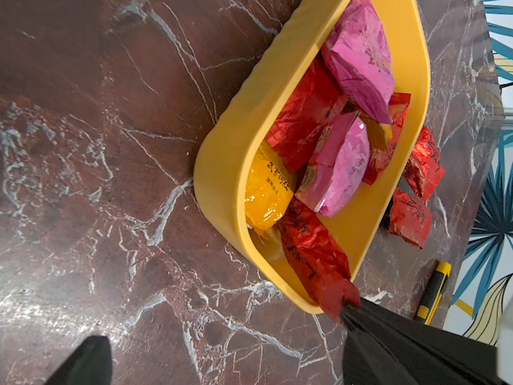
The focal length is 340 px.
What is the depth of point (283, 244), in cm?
23.8
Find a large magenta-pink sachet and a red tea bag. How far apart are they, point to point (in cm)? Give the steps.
Large magenta-pink sachet: pixel (355, 52), depth ≈ 19.4 cm
Red tea bag: pixel (315, 255), depth ≈ 22.4 cm
Gap in the image plane ≈ 11.8 cm
Depth gap = 22.4 - 19.4 = 3.0 cm
Total distance = √(gap in the image plane² + depth gap²) = √(11.8² + 3.0²) = 12.2 cm
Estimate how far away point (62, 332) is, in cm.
19.4
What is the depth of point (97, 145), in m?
0.194
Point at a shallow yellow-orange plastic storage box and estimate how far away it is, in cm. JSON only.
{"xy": [225, 154], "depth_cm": 20.0}
